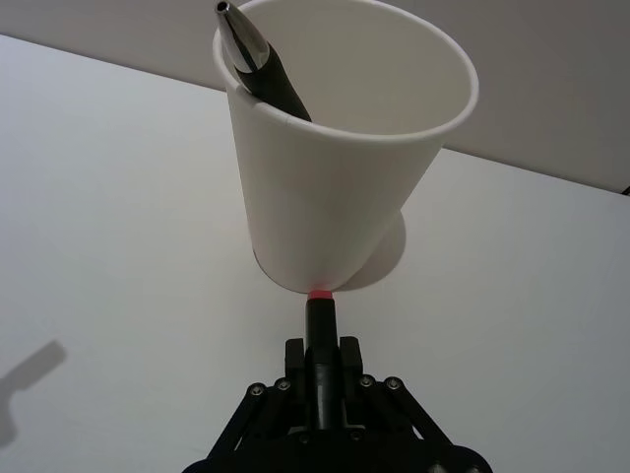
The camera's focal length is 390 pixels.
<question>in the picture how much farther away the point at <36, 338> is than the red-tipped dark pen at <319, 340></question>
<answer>about 35 millimetres</answer>
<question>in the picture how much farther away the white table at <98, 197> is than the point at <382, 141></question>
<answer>about 122 millimetres</answer>
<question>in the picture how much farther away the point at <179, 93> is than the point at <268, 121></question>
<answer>about 175 millimetres</answer>
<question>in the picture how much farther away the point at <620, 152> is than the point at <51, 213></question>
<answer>about 41 millimetres</answer>
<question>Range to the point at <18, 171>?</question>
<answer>about 240 millimetres</answer>
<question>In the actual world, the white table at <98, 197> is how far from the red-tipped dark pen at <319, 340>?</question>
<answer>about 170 millimetres</answer>
